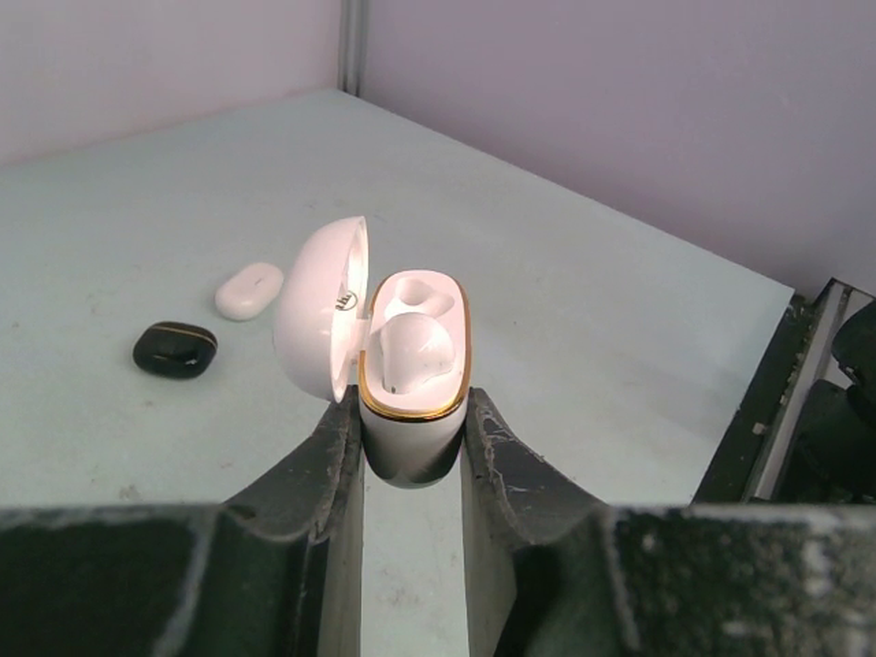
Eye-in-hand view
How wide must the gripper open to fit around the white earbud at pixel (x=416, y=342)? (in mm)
The white earbud at pixel (x=416, y=342): about 14 millimetres.

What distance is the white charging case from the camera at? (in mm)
It's roughly 107 millimetres from the lens.

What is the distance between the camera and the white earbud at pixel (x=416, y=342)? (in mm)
About 112 millimetres.

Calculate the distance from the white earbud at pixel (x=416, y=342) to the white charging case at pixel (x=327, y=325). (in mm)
roughly 17 millimetres

